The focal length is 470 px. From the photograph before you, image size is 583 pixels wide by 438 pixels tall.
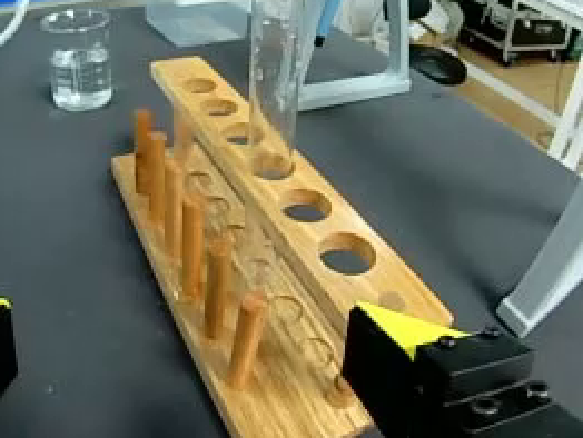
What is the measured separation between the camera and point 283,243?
180 millimetres

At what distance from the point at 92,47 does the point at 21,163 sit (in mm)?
123

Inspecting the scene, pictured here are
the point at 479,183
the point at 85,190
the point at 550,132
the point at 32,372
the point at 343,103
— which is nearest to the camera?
the point at 32,372

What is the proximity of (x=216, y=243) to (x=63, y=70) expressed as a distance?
28.1cm

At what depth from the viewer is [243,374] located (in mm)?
194

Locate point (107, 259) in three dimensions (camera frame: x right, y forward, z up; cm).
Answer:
(-10.9, 26.7, -2.6)

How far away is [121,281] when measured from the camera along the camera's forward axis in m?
0.256

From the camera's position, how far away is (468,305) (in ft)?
0.905

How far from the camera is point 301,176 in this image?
0.210m

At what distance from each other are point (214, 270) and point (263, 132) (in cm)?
6.1

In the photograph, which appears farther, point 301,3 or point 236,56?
point 236,56

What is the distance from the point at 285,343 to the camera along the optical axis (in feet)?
0.740

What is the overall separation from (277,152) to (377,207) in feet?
0.505

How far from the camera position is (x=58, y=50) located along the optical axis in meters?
0.355

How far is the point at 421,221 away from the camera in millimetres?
333

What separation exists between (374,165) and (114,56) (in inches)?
13.10

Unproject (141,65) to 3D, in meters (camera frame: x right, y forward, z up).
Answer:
(-0.165, 0.484, 0.171)

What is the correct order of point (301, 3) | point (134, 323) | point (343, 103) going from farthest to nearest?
point (343, 103), point (134, 323), point (301, 3)

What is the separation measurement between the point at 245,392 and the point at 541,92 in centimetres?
315.7

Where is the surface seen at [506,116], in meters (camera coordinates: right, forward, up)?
(1.202, 2.350, 0.499)

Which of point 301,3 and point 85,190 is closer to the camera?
point 301,3

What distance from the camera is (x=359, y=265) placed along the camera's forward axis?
0.292 metres
